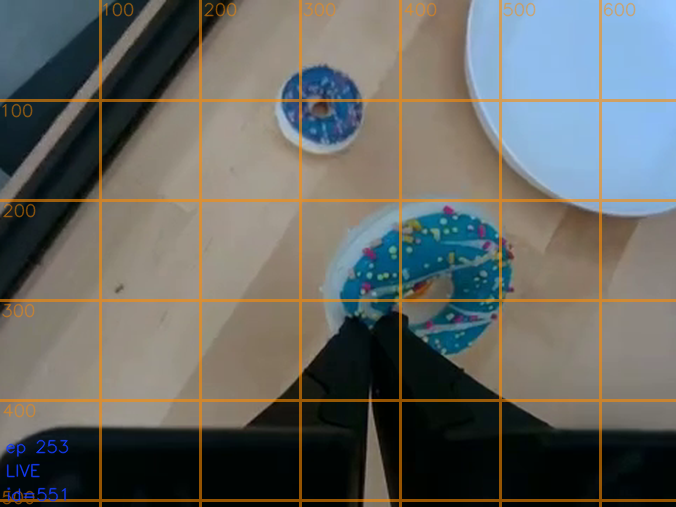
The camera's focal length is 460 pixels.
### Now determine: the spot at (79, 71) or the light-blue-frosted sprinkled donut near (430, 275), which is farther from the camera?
spot at (79, 71)

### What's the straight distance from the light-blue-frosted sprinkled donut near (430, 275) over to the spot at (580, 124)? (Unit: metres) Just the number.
0.240

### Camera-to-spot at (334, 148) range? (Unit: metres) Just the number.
0.257

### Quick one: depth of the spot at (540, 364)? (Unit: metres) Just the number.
0.278

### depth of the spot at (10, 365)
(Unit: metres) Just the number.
0.227

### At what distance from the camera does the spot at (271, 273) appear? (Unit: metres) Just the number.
0.255

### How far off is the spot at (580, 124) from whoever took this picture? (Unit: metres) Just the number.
0.290

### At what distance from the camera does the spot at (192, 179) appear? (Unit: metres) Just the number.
0.253

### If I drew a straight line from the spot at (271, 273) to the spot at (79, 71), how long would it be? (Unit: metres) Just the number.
0.507

